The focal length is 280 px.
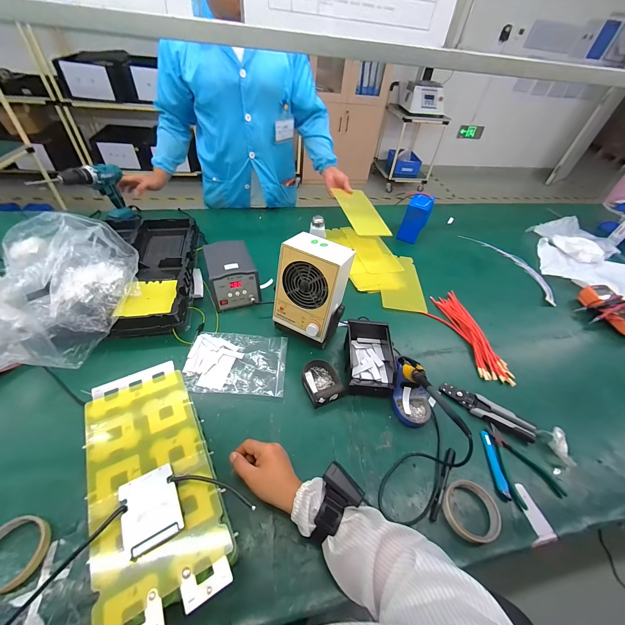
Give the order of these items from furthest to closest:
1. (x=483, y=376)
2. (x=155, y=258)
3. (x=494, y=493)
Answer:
(x=155, y=258), (x=483, y=376), (x=494, y=493)

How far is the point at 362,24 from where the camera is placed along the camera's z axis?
39.3 cm

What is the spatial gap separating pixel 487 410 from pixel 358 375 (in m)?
0.294

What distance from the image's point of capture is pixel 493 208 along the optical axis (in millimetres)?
1219

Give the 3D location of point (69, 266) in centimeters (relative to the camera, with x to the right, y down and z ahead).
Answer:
(-55.0, -10.4, 62.6)

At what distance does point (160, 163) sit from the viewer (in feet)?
3.315

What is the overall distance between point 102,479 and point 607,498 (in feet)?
2.783

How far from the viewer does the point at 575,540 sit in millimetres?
1031

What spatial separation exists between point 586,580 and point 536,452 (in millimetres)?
960

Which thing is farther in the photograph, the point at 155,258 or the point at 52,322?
the point at 155,258

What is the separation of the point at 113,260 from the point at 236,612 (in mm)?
735

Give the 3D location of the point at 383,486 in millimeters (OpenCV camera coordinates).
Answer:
(129, 316, 502)

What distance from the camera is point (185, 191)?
95.08 inches

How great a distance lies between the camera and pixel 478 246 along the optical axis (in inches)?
43.99

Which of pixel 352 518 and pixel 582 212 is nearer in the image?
pixel 352 518

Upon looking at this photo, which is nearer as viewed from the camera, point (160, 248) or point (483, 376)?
point (483, 376)

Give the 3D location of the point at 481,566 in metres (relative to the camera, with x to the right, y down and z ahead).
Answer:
(0.822, 1.234, 1.342)

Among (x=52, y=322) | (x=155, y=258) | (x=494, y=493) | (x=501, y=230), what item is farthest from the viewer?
(x=501, y=230)

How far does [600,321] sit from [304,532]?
0.996 m

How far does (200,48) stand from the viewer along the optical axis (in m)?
0.803

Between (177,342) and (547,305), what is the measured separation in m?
1.091

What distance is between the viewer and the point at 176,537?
1.056 feet

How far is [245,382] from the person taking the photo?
612 mm
